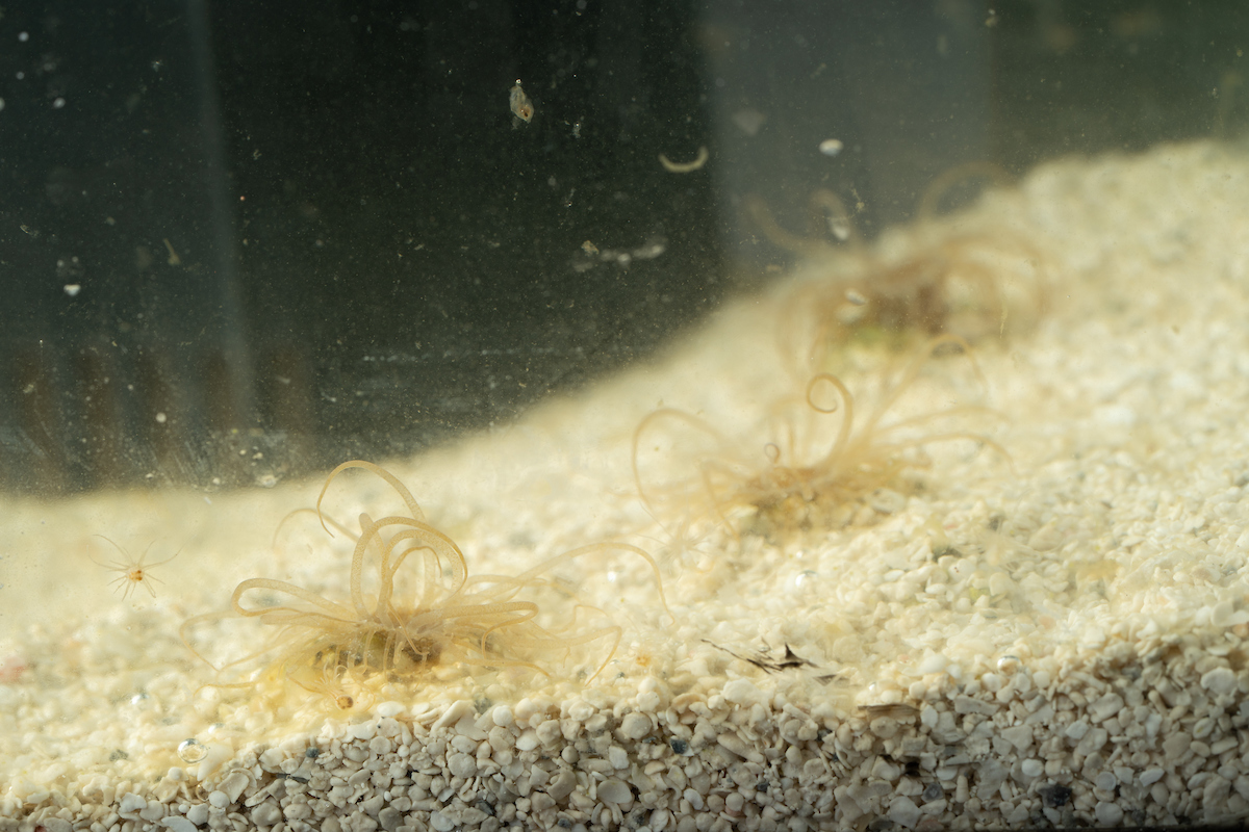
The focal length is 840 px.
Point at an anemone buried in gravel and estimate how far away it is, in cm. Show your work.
Pixel: (407, 614)
Edge pixels: (182, 629), (662, 592)
Size in the image = √((662 − 182)² + (629 − 592)²) = 481 px
Actual size ≈ 7.5 cm
Distance from the camera = focal length × actual size ÷ size in the image = 840 × 7.5 ÷ 481 = 13.1 cm
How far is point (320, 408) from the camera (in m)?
0.154
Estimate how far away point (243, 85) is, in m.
0.145
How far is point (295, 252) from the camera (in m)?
0.151
